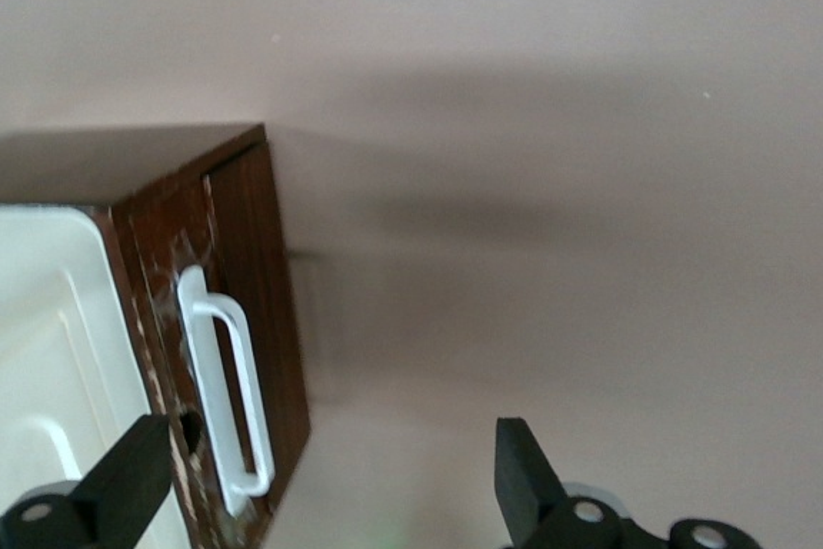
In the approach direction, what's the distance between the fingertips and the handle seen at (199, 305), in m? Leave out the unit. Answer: 0.199
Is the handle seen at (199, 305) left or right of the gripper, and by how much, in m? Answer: left: 0.100
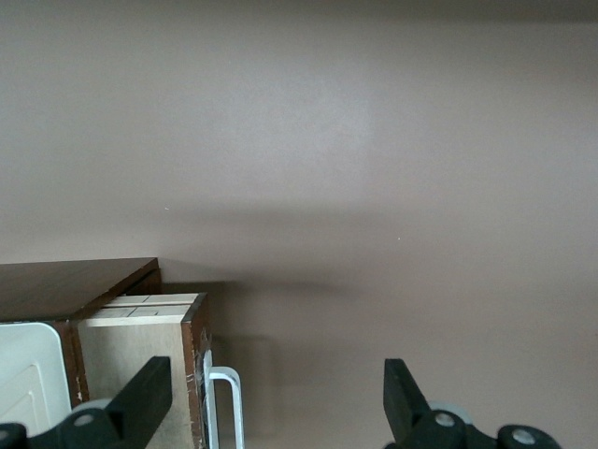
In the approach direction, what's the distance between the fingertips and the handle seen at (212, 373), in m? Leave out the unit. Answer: 0.201
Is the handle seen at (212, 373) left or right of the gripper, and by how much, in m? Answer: left: 0.082
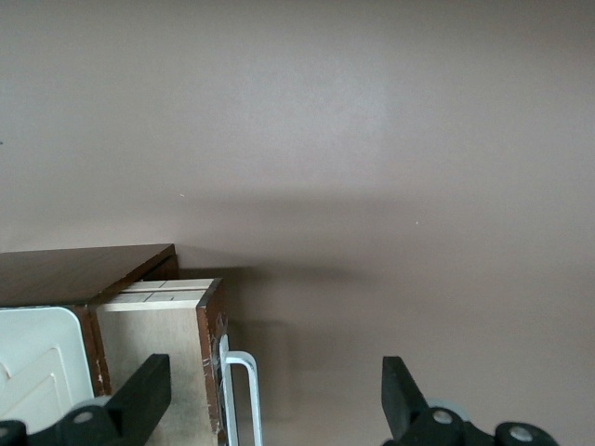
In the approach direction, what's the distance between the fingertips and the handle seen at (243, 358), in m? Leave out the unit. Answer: 0.206
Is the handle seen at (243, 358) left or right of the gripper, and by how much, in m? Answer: left: 0.048
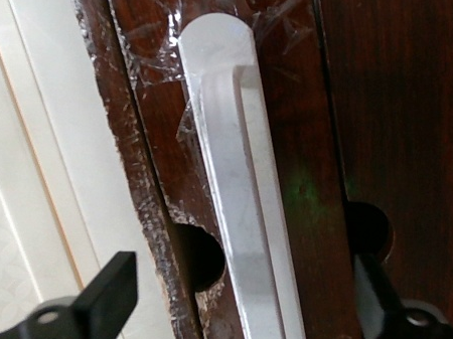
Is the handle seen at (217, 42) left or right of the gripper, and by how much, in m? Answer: left: 0.009
